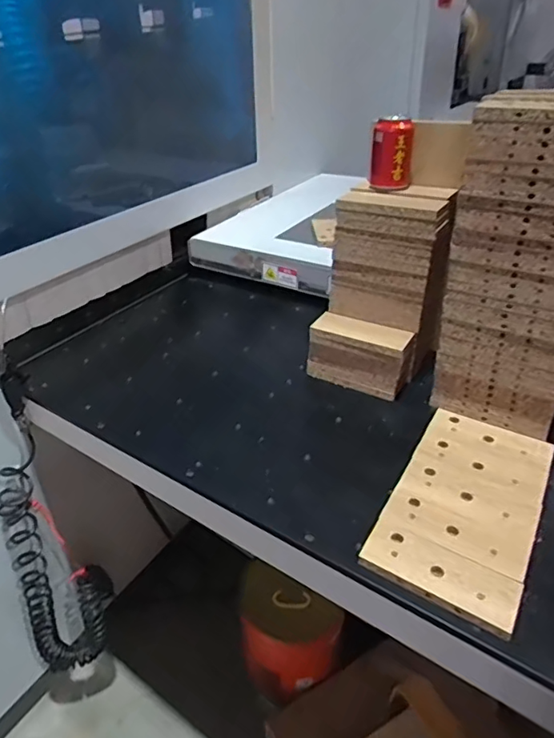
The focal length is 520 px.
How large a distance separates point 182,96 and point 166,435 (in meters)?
1.367

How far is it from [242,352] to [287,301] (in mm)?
242

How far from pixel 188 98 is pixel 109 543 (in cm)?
145.7

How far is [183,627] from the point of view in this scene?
159.8 cm

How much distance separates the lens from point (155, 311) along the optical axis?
1.199 m

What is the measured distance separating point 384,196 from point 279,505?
1.670 ft

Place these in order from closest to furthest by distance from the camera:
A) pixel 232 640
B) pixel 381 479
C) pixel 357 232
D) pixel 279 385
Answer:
pixel 381 479
pixel 357 232
pixel 279 385
pixel 232 640

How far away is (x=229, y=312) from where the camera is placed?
119.3 cm

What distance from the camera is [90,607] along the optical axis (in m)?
1.265

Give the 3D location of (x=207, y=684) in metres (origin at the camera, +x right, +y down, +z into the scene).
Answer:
(-0.208, 0.895, 1.591)

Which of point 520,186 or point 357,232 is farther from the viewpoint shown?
point 357,232

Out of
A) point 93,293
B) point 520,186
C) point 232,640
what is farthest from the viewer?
point 232,640

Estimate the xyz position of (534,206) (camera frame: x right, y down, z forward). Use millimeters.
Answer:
(312, -201, 663)

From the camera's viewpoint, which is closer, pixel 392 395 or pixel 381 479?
pixel 381 479

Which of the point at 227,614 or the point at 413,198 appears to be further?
the point at 227,614

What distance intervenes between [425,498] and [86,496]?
3.603 ft

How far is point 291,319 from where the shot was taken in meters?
1.163

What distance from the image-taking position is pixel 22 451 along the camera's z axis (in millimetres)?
1047

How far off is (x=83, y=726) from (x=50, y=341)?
942mm

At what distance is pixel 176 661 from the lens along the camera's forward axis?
5.215 feet

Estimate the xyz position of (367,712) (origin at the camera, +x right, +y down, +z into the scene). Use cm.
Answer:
(18.1, 72.2, 122.6)

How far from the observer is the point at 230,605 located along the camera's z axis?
1.624m

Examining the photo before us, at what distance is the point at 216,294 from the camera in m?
1.286
